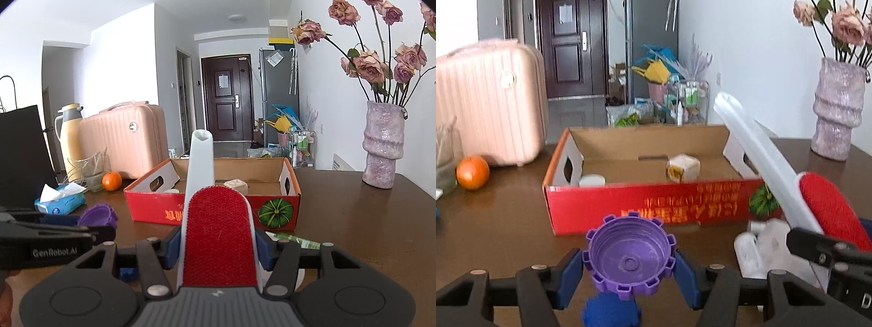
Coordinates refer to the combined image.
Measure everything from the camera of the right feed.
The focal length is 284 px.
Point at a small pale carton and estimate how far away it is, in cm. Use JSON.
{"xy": [683, 168], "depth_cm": 45.0}
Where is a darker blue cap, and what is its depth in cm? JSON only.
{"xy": [611, 313], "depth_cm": 23.3}
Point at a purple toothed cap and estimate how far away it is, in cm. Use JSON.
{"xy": [630, 261], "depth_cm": 15.9}
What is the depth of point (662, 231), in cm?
15.9
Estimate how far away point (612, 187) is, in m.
0.322
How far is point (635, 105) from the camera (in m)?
2.858
